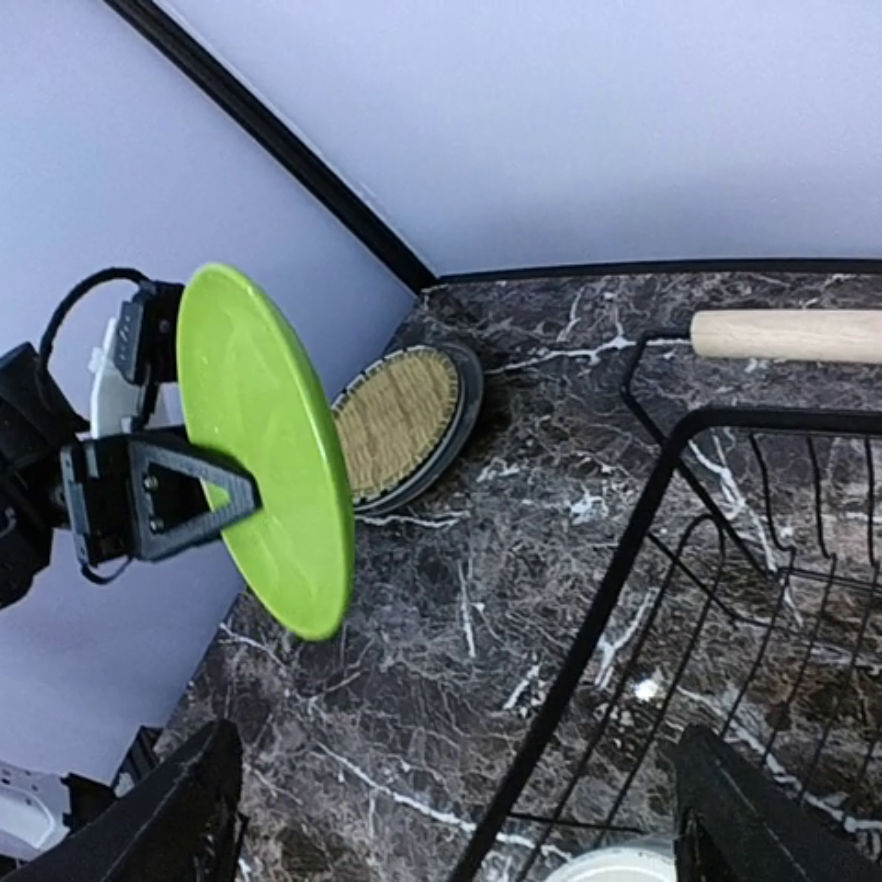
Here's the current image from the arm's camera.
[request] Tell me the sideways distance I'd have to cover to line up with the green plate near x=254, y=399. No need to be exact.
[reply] Roughly 3 in to the left for the green plate near x=254, y=399.
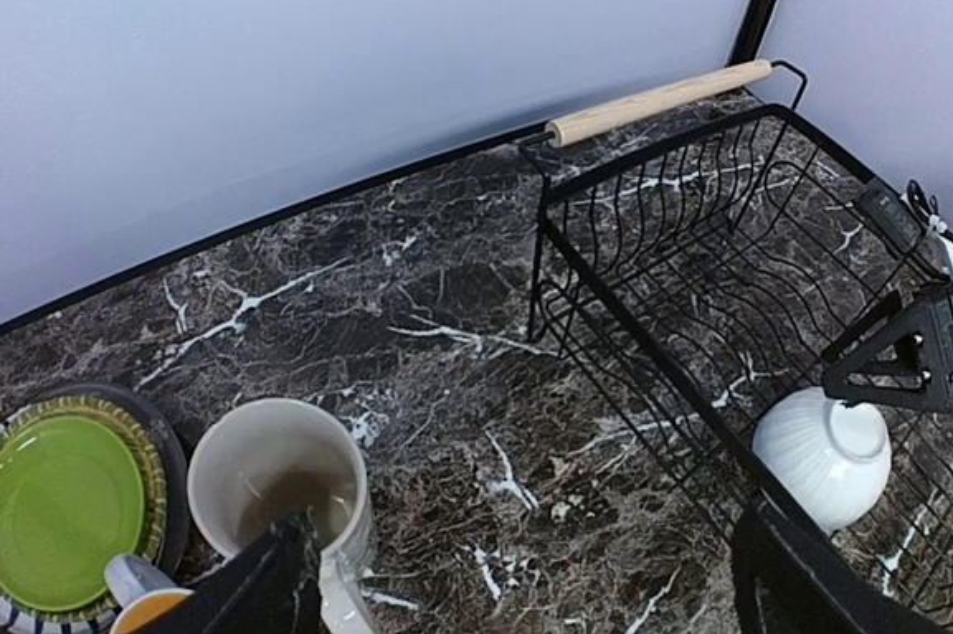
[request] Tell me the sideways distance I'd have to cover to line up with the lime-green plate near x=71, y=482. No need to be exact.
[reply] Roughly 13 in to the left for the lime-green plate near x=71, y=482.
